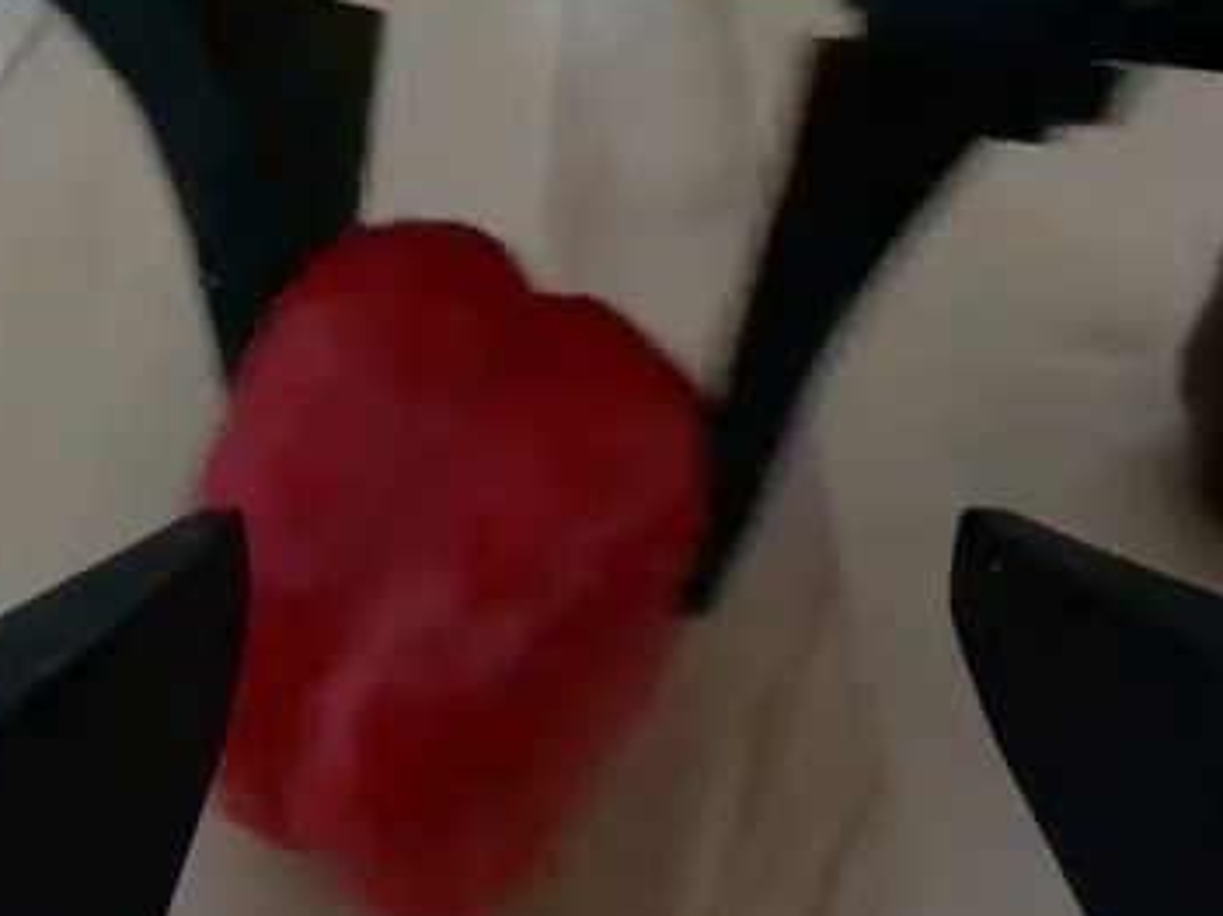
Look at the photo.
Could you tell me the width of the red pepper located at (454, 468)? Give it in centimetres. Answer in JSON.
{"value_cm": 5.8}

